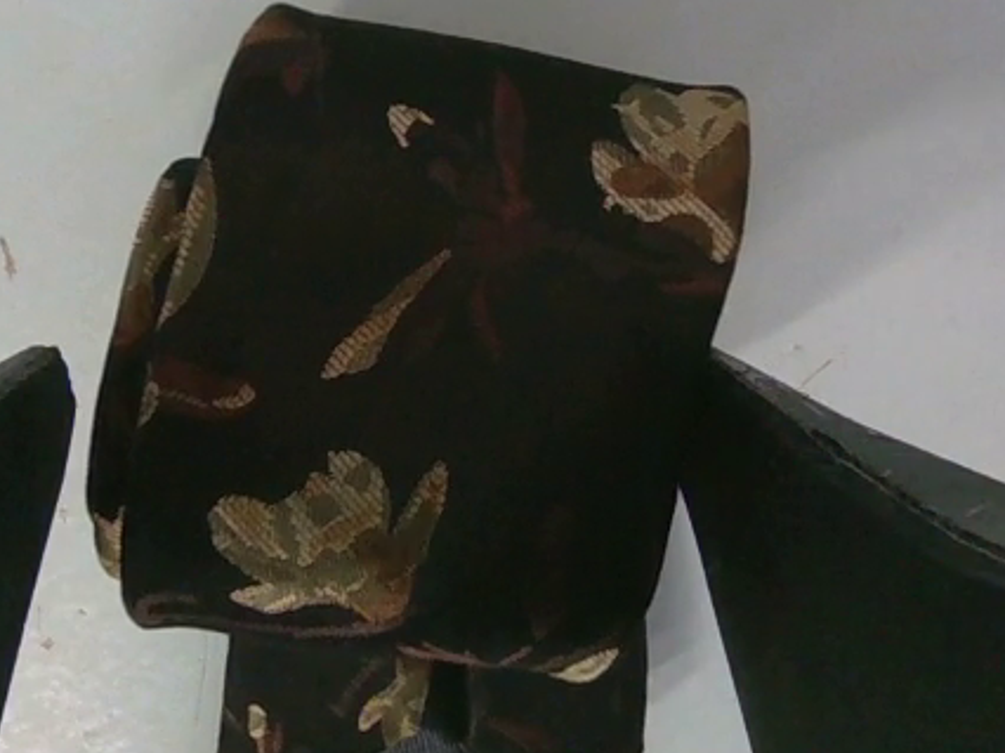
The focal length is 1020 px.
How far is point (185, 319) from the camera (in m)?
0.116
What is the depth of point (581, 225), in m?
0.114
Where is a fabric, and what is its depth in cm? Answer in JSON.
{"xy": [430, 256], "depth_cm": 11.3}
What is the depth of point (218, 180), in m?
0.117
